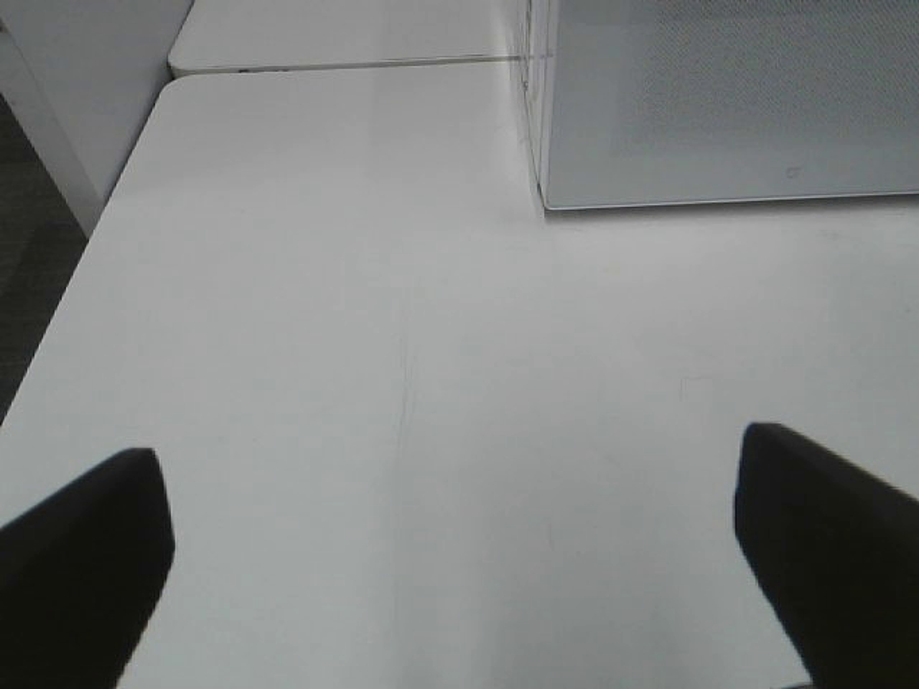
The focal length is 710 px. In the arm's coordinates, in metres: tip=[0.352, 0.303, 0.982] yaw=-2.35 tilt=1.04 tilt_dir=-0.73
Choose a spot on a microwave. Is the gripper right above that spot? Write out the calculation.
Microwave: pixel (662, 101)
Where the gripper would land: below the picture
Offset right in the picture ≈ 0.129 m
Offset up in the picture ≈ 0.358 m
Picture right, in the arm's axes = (cos(yaw), sin(yaw)) = (cos(-2.35), sin(-2.35)) = (-0.703, -0.711)
Picture up, in the arm's axes = (-sin(yaw), cos(yaw)) = (0.711, -0.703)
Move = offset right × picture right + offset up × picture up = 0.129 × (-0.703, -0.711) + 0.358 × (0.711, -0.703) = (0.164, -0.343) m
Goal = tip + move = (0.352, 0.303) + (0.164, -0.343) = (0.516, -0.040) m
Length of the move = √(0.164² + (-0.343)²) = 0.380 m
Lined up (within 0.02 m)? 0.380 ≥ 0.02, so no
